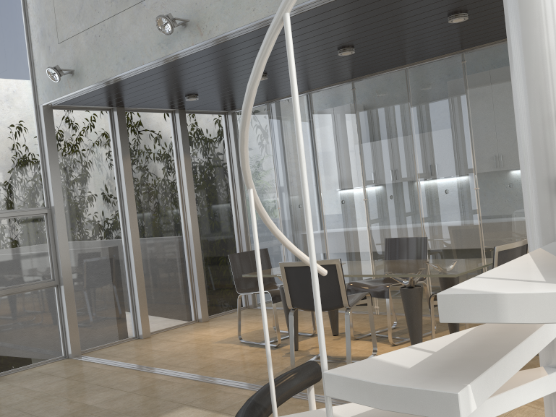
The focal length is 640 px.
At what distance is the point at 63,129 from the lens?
6944 millimetres

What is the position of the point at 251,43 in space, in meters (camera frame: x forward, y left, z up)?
(5.15, 0.22, 1.32)

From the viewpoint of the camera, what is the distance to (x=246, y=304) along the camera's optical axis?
8.78 metres

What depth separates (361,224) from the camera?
741 cm

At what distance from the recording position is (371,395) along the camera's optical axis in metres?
1.42

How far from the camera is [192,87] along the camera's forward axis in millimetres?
6660

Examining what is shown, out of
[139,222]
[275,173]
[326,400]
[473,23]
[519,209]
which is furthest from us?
[275,173]

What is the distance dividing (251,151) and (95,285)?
2.75 metres

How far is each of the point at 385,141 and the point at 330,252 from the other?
154cm

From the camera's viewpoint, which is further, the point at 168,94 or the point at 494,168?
the point at 168,94

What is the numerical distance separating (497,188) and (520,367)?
500cm

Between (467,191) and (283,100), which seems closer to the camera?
(467,191)

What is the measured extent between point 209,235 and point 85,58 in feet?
10.1

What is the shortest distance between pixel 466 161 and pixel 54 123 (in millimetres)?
4341

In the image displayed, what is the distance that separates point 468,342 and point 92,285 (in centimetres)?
599

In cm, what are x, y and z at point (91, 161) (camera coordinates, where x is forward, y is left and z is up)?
(717, 210, 53)

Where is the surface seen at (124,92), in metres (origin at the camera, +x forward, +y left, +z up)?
(6.55, 1.57, 1.19)

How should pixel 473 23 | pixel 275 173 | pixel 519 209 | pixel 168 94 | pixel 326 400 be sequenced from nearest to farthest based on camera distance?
1. pixel 326 400
2. pixel 473 23
3. pixel 519 209
4. pixel 168 94
5. pixel 275 173

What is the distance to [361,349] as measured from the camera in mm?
5818

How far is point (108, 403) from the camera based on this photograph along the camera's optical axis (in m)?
4.92

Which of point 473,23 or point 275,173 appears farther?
point 275,173

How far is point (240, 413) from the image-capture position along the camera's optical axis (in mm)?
2220

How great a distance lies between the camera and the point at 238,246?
8.76m
